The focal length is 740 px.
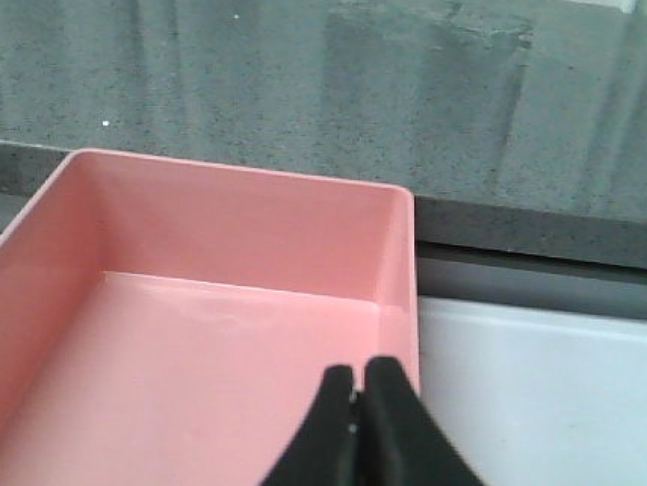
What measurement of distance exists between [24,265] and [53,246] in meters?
0.038

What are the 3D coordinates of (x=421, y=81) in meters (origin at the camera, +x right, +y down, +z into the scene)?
(0.100, -0.165, 0.752)

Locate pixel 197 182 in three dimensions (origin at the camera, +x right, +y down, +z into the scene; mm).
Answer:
(-90, -43, 532)

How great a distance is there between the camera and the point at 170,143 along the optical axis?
1.887 feet

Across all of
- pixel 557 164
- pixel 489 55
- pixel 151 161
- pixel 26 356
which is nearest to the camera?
pixel 26 356

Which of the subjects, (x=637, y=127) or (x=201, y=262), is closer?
(x=201, y=262)

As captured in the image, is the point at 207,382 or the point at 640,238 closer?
the point at 207,382

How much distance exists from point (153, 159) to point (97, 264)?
0.100m

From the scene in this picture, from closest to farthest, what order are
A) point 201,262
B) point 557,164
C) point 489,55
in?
point 201,262, point 557,164, point 489,55

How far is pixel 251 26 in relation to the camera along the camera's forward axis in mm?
838

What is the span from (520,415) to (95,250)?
327 mm

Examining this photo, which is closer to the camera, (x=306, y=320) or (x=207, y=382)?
(x=207, y=382)

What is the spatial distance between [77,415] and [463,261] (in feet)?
0.988

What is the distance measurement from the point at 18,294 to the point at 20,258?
0.071 ft

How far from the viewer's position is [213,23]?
0.826 metres

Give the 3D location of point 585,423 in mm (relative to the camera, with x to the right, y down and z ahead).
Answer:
(177, 121, 503)

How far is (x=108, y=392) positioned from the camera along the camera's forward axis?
1.564 feet

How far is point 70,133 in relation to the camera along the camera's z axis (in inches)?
22.35

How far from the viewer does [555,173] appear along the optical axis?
604mm

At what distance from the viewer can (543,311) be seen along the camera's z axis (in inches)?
23.82

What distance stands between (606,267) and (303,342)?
255 millimetres

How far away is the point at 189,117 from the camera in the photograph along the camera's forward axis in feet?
2.021

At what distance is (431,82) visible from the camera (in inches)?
29.75
